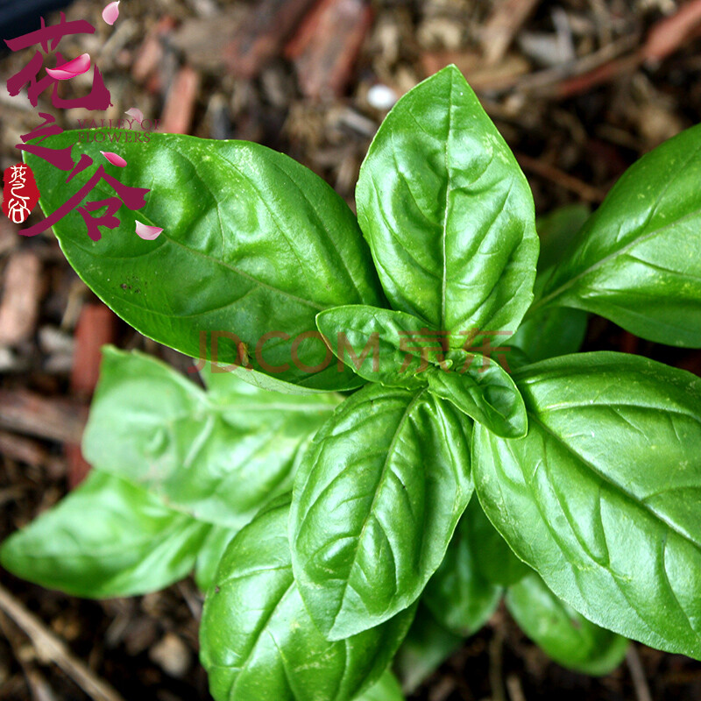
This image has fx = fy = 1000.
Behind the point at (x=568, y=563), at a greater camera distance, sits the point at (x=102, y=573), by 8 cm.
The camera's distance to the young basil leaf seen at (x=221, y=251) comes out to 17 cm.
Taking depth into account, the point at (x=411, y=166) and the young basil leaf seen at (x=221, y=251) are 4 cm apart.
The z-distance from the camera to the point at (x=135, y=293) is 17 cm.
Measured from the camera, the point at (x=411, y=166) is 17 cm away.
